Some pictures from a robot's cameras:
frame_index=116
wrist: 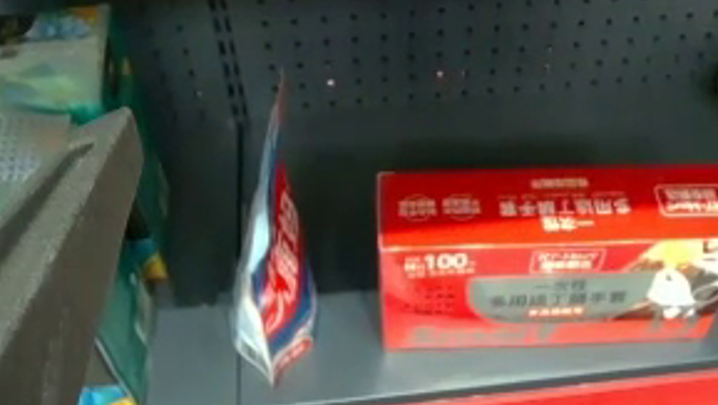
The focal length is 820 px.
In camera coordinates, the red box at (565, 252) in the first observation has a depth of 51 cm.
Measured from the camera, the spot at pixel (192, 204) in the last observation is 69 cm away.
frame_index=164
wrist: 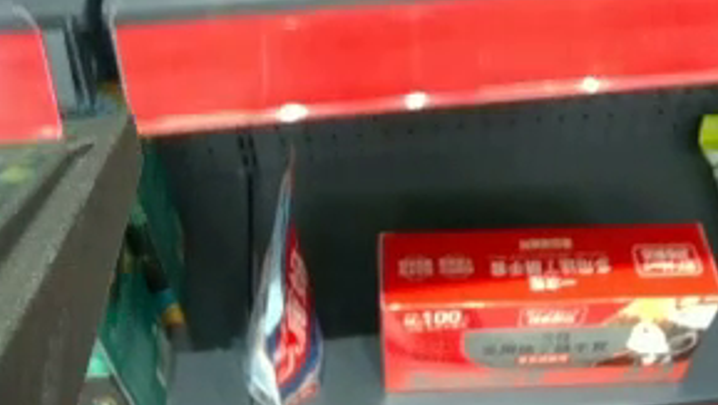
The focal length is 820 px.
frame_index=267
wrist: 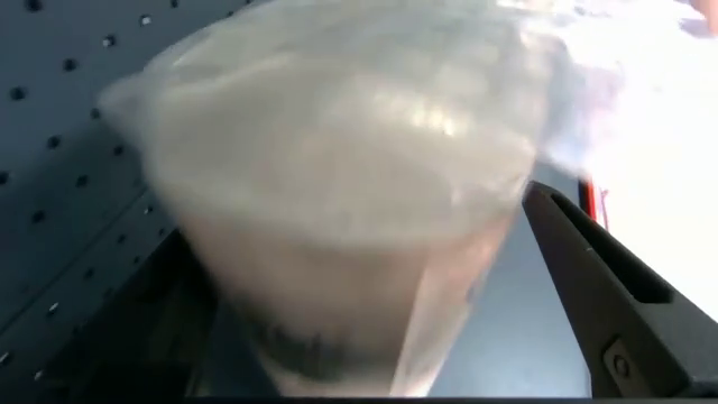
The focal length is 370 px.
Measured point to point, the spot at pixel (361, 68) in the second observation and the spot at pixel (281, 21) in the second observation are 3 cm apart.
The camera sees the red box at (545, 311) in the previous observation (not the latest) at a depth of 56 cm.
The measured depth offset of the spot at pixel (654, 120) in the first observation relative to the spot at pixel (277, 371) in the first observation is 15 cm.
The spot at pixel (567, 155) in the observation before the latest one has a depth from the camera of 79 cm.
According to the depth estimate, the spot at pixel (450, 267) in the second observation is 58 cm from the camera.
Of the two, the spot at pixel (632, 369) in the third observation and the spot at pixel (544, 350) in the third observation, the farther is the spot at pixel (544, 350) in the third observation.
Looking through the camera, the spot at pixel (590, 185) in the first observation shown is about 53 cm away.
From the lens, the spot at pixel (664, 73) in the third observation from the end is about 74 cm away.
